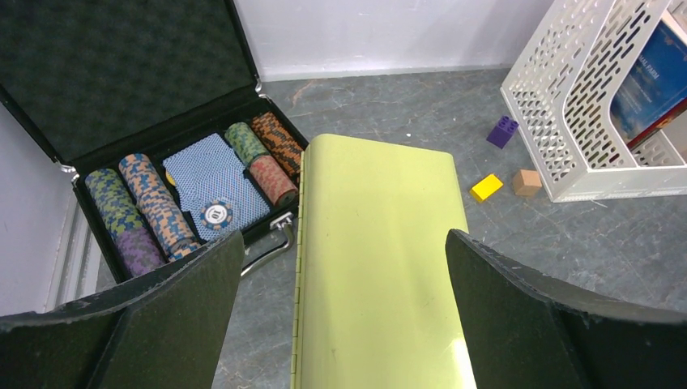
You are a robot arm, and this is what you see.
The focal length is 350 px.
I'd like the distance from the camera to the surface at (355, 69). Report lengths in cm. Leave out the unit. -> 66.7
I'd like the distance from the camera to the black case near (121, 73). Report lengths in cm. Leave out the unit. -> 45.9
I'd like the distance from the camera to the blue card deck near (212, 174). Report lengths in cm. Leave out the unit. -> 49.2
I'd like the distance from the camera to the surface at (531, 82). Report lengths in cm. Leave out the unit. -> 60.4
